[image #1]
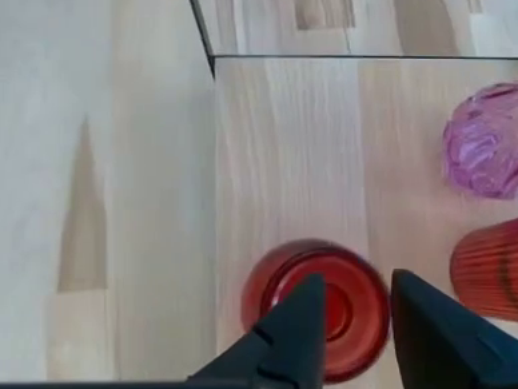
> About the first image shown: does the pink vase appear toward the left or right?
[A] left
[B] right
B
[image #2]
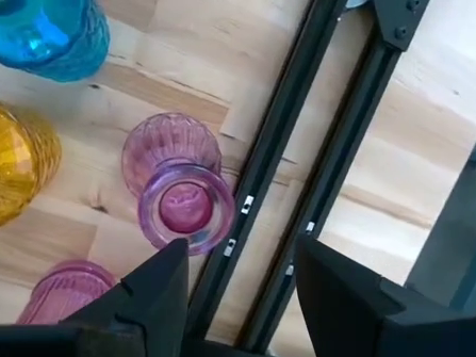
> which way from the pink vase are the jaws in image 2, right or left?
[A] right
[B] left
A
